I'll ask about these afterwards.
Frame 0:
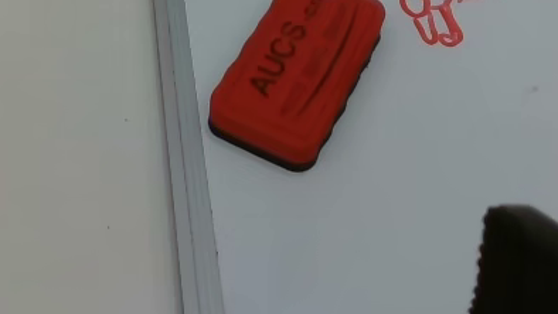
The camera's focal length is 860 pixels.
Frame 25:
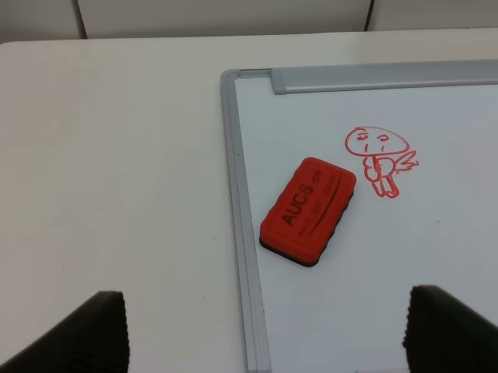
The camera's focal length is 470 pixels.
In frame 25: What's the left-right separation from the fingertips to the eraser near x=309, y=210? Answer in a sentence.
The sideways correction needed to align the end effector with the eraser near x=309, y=210 is 5 centimeters to the right.

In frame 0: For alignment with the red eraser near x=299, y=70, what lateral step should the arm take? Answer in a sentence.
The horizontal offset in the image from the tool tip to the red eraser near x=299, y=70 is 5 centimeters to the right.

